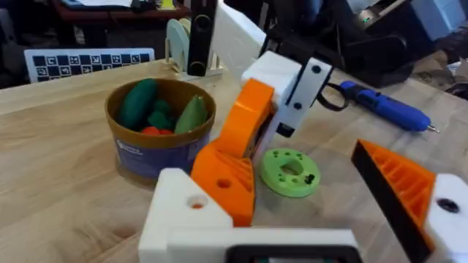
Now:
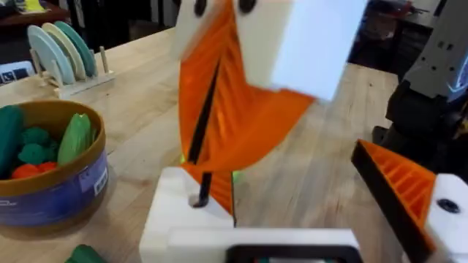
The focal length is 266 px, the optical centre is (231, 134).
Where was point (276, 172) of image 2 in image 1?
[361, 196]
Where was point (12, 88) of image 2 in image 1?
[145, 67]
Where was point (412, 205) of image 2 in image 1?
on the gripper
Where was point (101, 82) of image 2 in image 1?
[210, 75]
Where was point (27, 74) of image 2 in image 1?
[149, 59]
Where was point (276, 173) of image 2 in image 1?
[361, 197]
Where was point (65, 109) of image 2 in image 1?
[189, 90]
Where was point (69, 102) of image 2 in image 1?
[192, 85]
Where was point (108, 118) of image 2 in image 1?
hidden
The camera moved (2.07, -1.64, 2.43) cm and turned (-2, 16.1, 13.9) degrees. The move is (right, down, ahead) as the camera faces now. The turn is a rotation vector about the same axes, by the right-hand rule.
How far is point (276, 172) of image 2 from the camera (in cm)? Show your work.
In image 1: (361, 196)
Lens distortion: small
Corrected for the turn = (361, 196) rotated by (2, -16.1, -13.9) degrees = (286, 160)
Shift in y = 160 − 172 = -12 px
Pixels from centre = 160 − 134 = 26 px
Depth = (focal length × move down − pixels from centre × move ahead) ÷ shift = (266 × (-1.64) − 26 × 2.43) ÷ (-12) = (-436.24 − 63.18) ÷ (-12) = -499.42 ÷ (-12) = 41.6 cm
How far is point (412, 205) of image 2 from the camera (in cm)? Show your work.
In image 1: it moves with the camera, so can't triangulate
Depth by eye ≈ 9.0 cm
